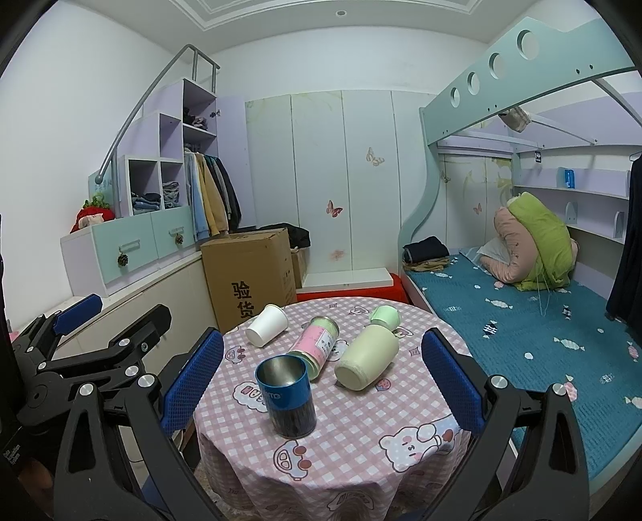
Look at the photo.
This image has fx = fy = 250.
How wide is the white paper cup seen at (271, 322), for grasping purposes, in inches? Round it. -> I'd put it at 2 inches.
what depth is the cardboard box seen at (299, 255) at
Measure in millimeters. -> 1708 millimeters from the camera.
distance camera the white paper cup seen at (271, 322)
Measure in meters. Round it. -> Its depth is about 0.53 meters.
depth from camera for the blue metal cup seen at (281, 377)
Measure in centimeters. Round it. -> The camera is 28 centimeters from the blue metal cup seen at (281, 377).
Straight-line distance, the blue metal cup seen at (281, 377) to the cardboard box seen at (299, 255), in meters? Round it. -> About 1.44 meters apart.
